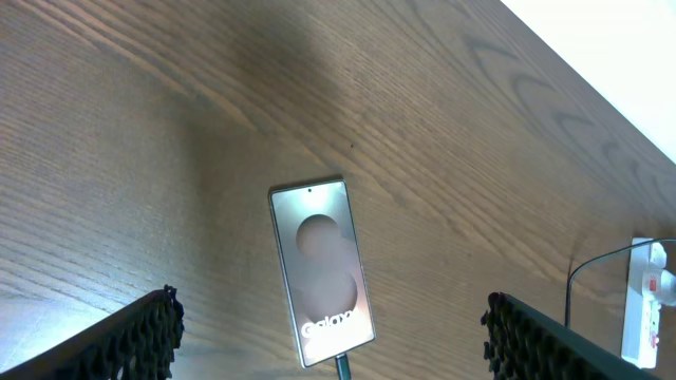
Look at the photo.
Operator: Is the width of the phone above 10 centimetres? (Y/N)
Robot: N
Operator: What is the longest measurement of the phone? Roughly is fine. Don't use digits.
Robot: sixteen centimetres
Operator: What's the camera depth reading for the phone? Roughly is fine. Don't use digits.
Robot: thirty-two centimetres
